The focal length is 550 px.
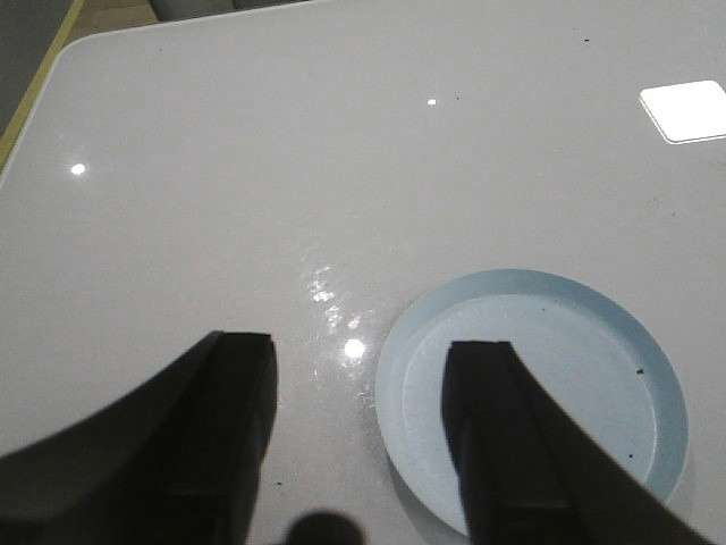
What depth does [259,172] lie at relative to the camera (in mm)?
532

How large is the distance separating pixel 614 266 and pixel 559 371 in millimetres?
101

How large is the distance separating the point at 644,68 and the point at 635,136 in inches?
4.17

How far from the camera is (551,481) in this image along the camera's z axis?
0.078 metres

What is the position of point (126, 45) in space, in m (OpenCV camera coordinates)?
(-0.299, -0.253, 0.707)

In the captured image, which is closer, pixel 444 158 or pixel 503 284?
pixel 503 284

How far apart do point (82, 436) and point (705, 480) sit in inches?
14.00

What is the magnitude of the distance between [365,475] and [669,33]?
1.800ft

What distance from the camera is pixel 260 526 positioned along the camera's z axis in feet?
1.092

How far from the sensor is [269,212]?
1.626 ft

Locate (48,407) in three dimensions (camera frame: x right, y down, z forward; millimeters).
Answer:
(-224, 113, 399)

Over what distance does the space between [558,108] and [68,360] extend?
1.572 ft

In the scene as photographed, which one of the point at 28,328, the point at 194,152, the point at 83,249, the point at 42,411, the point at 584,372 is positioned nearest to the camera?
the point at 584,372

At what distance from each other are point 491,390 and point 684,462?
28.0cm

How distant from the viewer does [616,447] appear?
1.110 ft

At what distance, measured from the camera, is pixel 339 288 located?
435 mm

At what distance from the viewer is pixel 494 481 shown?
3.11 inches

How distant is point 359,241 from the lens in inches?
18.23

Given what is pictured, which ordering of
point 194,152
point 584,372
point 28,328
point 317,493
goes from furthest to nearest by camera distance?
point 194,152, point 28,328, point 584,372, point 317,493

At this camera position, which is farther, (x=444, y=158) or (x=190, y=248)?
(x=444, y=158)

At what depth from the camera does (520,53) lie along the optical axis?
604 mm

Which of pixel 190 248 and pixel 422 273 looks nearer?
pixel 422 273

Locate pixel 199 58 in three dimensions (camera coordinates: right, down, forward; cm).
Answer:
(-19.8, -22.6, 67.1)
